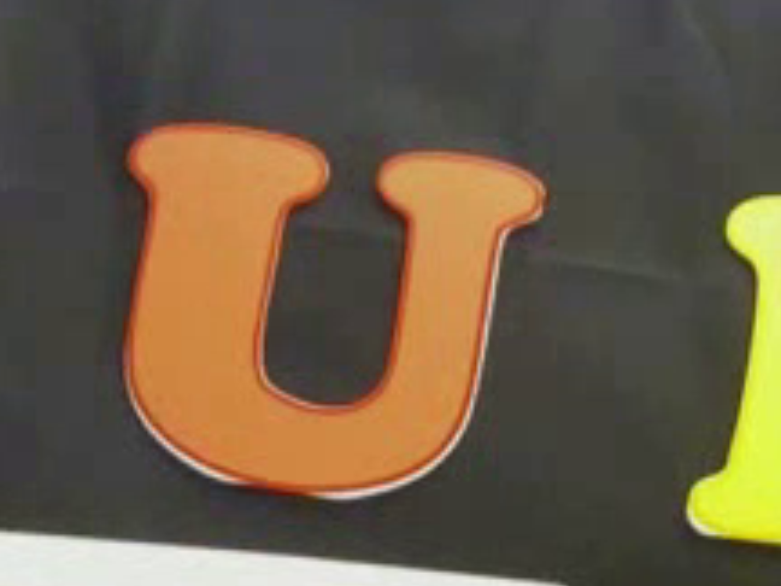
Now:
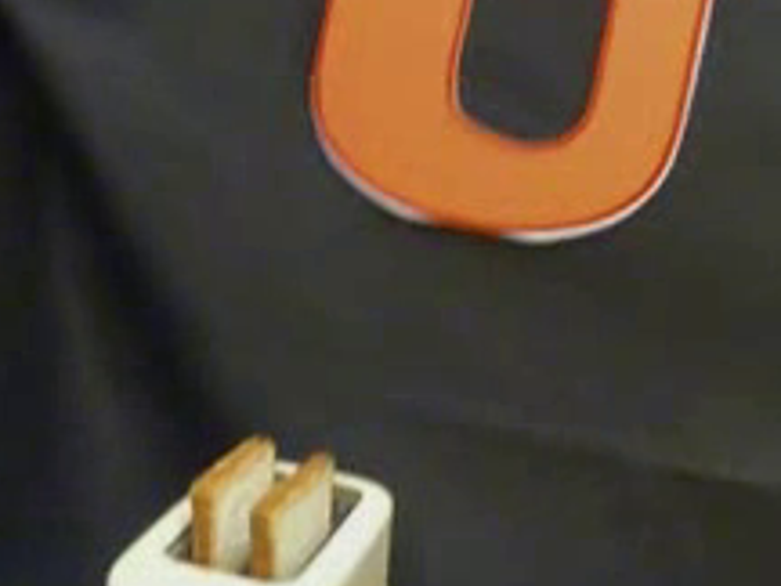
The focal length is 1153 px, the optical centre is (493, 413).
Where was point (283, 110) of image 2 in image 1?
[100, 378]
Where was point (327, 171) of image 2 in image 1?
[142, 438]
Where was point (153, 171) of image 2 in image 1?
out of view
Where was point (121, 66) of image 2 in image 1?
out of view
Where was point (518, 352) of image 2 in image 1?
out of view
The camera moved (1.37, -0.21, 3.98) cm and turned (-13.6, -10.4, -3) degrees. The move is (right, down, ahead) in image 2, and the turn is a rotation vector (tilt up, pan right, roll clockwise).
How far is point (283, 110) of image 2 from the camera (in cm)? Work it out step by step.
Same point in image 1: (100, 378)
Lens distortion: too large to triangulate
Depth ~ 77.4 cm
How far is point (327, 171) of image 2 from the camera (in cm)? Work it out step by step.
Same point in image 1: (142, 438)
Lens distortion: too large to triangulate
Depth ~ 78.4 cm
